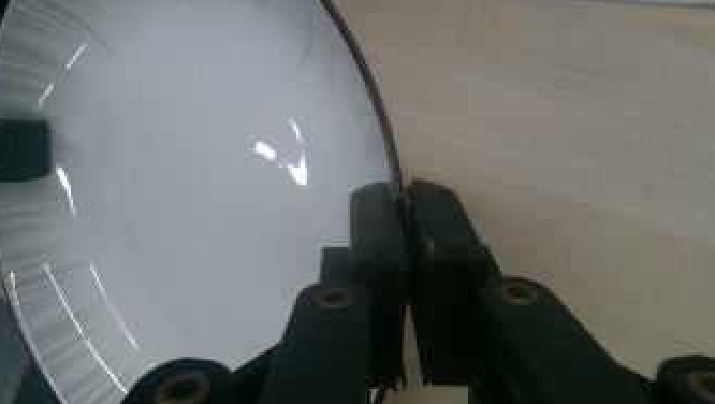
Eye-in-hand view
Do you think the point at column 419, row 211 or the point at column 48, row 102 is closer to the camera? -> The point at column 419, row 211.
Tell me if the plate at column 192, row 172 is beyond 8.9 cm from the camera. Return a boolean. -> True
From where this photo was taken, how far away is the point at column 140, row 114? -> About 17.1 cm.
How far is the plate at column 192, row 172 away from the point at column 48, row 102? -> About 6.5 cm.
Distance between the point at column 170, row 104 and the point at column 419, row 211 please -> About 11.4 cm.
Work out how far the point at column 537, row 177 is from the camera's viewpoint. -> About 18.2 cm.
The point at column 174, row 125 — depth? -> About 16.8 cm.
